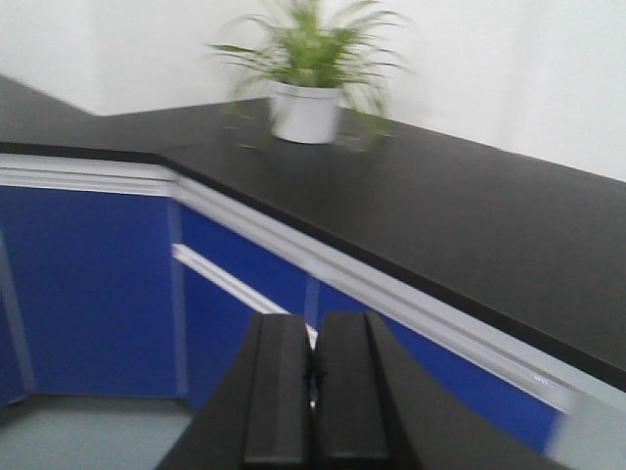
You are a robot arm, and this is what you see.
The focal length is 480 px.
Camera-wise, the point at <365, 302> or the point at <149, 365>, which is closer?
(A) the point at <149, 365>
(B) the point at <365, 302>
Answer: B
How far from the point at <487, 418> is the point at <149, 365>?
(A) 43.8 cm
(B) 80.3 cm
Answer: B
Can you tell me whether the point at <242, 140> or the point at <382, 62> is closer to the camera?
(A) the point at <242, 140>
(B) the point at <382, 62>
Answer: A
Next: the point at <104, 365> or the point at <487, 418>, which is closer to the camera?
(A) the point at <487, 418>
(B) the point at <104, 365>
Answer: A
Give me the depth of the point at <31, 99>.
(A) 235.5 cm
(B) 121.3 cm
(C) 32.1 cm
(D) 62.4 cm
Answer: B
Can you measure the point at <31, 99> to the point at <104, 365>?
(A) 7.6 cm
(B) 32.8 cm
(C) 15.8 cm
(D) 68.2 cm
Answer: D
